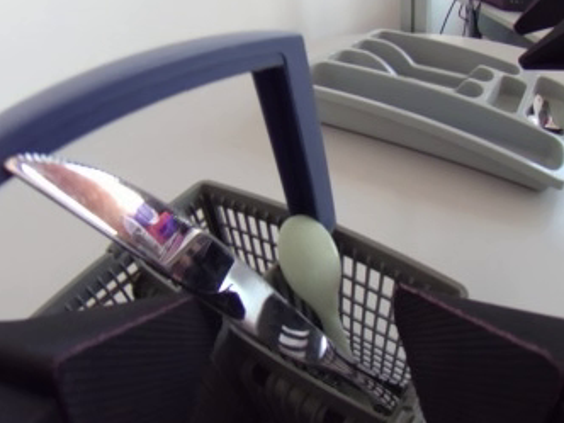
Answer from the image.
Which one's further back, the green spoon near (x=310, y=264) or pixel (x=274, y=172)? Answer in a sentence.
Looking at the green spoon near (x=310, y=264) and pixel (x=274, y=172), the one further back is pixel (x=274, y=172).
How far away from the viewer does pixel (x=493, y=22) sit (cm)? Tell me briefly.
The picture puts pixel (x=493, y=22) at a depth of 97.1 cm.
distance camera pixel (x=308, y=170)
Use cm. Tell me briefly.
Pixel (x=308, y=170) sits 13.8 cm from the camera.
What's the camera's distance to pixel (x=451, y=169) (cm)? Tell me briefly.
Pixel (x=451, y=169) is at a depth of 38.0 cm.
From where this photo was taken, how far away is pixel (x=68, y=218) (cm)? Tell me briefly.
Pixel (x=68, y=218) appears at a camera distance of 40.0 cm.
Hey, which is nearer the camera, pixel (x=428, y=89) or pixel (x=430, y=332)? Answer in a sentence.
The nearer to the camera, of pixel (x=428, y=89) and pixel (x=430, y=332), is pixel (x=430, y=332).
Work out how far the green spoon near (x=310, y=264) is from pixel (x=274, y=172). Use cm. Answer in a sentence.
A string stretched from the green spoon near (x=310, y=264) to pixel (x=274, y=172) would measure 28.2 cm.
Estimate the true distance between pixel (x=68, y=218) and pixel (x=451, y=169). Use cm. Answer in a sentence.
The real-world distance between pixel (x=68, y=218) and pixel (x=451, y=169) is approximately 43.1 cm.
